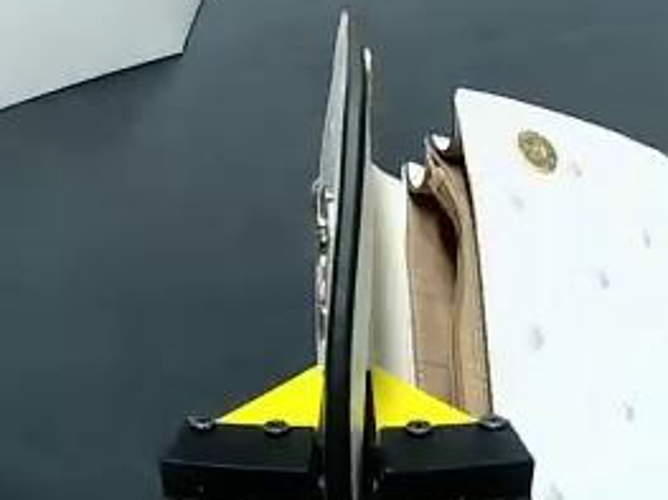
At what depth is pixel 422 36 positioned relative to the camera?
38.2 cm

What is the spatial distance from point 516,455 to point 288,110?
0.332 metres

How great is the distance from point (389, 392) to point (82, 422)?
0.254 metres

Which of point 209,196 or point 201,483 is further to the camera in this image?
point 209,196

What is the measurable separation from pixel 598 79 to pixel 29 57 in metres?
0.509

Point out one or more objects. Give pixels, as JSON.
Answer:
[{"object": "bag", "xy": [613, 338]}]

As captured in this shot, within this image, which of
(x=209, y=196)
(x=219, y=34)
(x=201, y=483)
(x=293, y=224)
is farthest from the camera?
(x=219, y=34)

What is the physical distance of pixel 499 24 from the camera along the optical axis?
368 mm

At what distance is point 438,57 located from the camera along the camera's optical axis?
365 millimetres

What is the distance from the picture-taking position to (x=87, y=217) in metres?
0.375

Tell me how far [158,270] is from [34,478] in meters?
0.160

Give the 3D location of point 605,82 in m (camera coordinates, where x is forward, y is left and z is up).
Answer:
(0.313, -0.182, 0.108)

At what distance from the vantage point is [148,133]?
406mm

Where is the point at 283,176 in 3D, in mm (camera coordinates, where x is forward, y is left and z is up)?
(344, 33, 47)

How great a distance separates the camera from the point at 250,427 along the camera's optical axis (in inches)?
3.68

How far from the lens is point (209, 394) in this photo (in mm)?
277

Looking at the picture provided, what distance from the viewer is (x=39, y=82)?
0.477m

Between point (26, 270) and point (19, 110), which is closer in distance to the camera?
point (26, 270)
